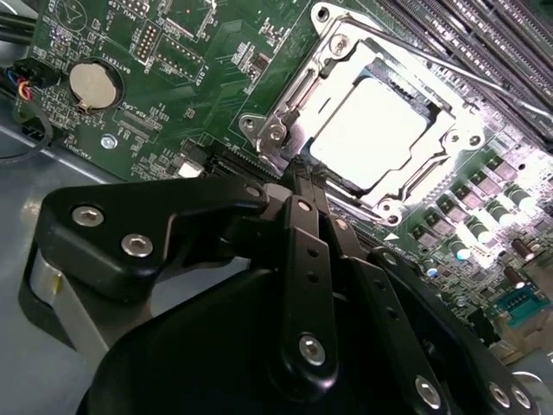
Checking: how far is the spot at pixel 228,254 from the socket near 281,98? I need it in centimeters.
Answer:
7.8 centimetres
Range to the spot at pixel 114,252? I need it in centimeters.
Answer:
6.8 centimetres
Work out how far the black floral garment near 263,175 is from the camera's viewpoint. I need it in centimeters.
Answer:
no black floral garment visible
